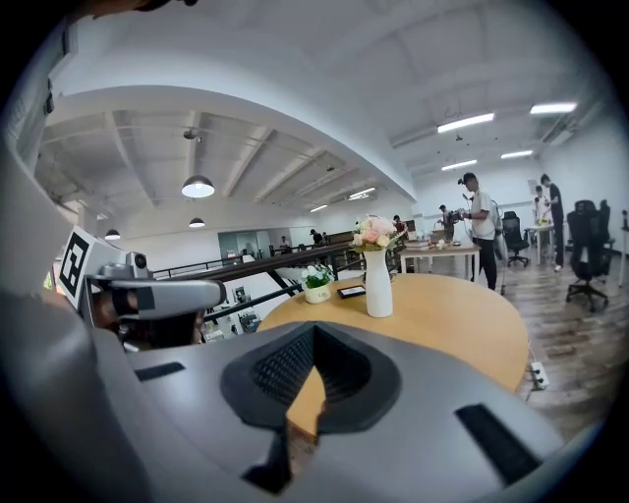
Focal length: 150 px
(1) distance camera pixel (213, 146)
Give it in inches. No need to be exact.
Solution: It's roughly 98 in from the lens.
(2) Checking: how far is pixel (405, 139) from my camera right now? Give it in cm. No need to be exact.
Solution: Roughly 281 cm from the viewpoint.
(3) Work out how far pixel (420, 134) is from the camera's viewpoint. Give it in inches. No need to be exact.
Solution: The camera is 99 in from pixel (420, 134).
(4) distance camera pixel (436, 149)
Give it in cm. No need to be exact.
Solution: Its depth is about 312 cm.
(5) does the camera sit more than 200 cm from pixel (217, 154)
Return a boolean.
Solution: true
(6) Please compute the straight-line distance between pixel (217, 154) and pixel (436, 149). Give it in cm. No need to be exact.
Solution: Estimated: 598 cm.
